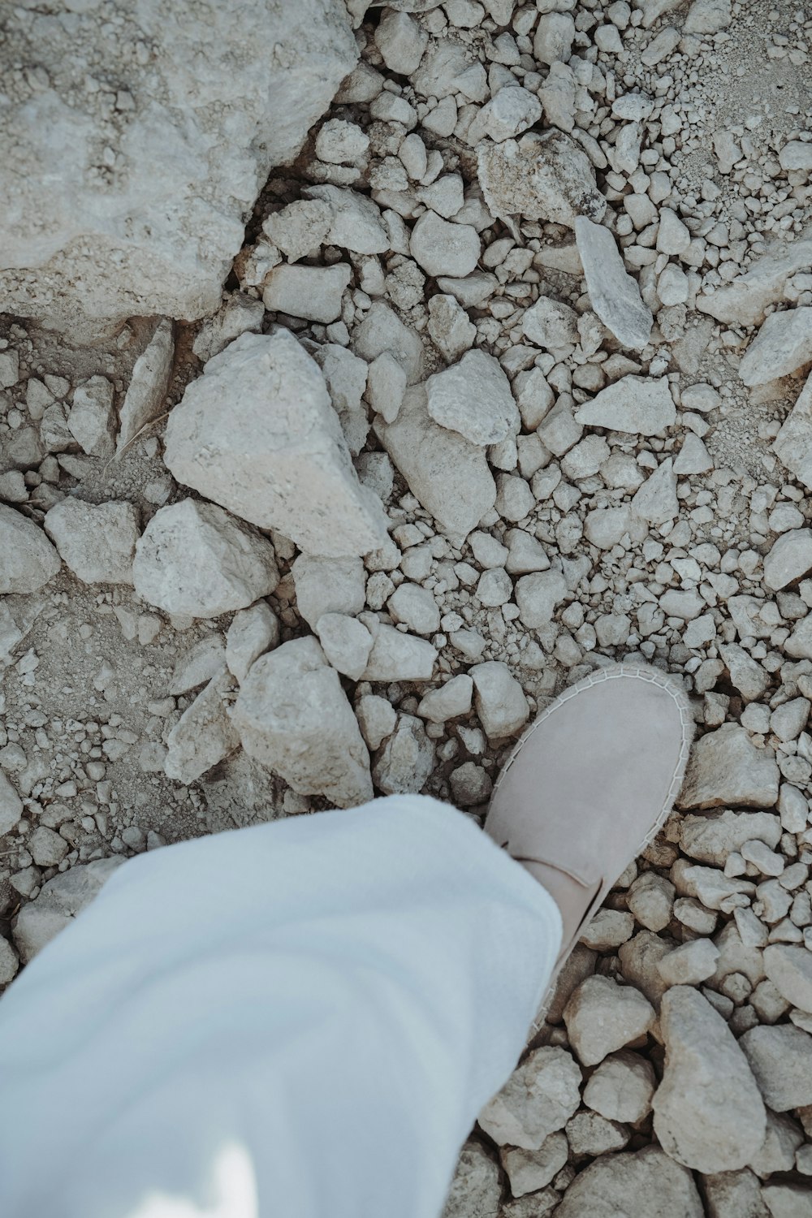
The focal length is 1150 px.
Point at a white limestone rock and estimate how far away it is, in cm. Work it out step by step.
Pixel: (274, 447)
Edge pixels: (206, 364), (362, 552)
Apparent size = √((362 − 206)² + (552 − 364)²) = 244 px
Physical size ≈ 14.2 cm
Distance from the camera = focal length × physical size ÷ apparent size = 1150 × 14.2 ÷ 244 = 66.9 cm
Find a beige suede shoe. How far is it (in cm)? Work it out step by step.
Pixel: (592, 784)
Edge pixels: (550, 991), (648, 667)
Apparent size = √((648 − 550)² + (991 − 667)²) = 338 px
Physical size ≈ 21.4 cm
Distance from the camera = focal length × physical size ÷ apparent size = 1150 × 21.4 ÷ 338 = 72.8 cm
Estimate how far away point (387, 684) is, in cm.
73.1
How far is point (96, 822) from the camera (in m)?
0.715
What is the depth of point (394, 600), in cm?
71.5
